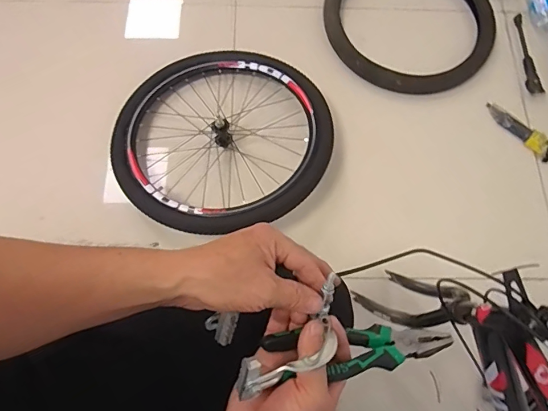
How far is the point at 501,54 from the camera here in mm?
1219

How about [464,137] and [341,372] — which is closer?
[341,372]

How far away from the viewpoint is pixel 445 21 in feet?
4.126

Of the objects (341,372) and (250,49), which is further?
(250,49)

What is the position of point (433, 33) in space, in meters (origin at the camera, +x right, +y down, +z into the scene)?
(0.448, -0.483, 1.243)

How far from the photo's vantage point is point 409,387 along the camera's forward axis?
0.991m

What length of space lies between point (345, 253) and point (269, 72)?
50.4cm

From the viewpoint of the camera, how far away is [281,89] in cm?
113.7

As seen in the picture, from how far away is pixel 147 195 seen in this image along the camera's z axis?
1.000 m

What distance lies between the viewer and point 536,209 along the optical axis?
1098 mm

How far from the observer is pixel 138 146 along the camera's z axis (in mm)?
1080

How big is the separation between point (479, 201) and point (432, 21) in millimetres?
541

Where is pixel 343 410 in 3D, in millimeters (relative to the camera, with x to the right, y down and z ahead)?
(156, 464, 1001)

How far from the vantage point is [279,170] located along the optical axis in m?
1.043

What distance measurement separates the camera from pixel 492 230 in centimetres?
106.6

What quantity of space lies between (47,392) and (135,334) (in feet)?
0.340

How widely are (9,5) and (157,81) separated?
0.571 meters

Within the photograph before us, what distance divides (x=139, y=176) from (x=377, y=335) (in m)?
0.765

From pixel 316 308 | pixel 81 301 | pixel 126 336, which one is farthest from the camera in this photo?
pixel 126 336

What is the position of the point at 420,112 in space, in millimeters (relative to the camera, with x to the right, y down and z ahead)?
(386, -245, 1165)

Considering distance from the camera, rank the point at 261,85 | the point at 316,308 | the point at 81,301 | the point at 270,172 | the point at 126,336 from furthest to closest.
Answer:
the point at 261,85
the point at 270,172
the point at 126,336
the point at 316,308
the point at 81,301

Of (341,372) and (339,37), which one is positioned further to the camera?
(339,37)

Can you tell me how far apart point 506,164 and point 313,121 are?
0.513m
